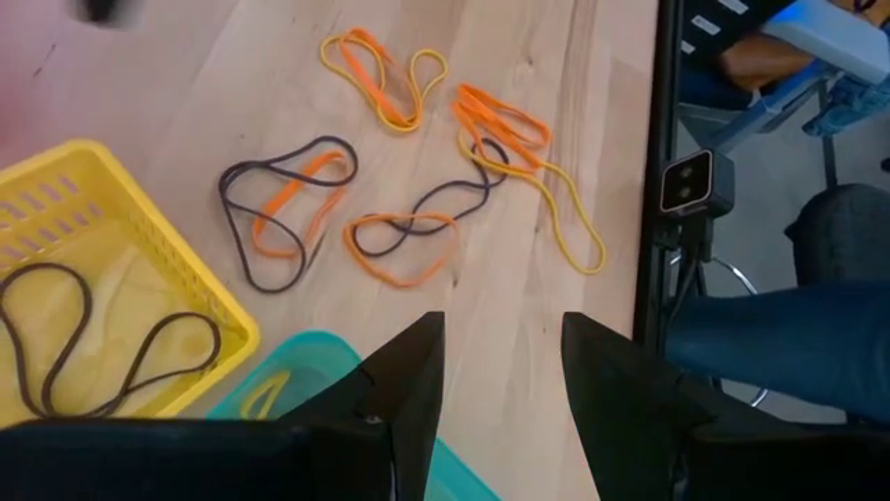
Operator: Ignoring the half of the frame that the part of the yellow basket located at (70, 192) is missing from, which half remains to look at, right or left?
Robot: Left
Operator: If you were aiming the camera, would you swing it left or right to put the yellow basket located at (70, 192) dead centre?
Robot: Left
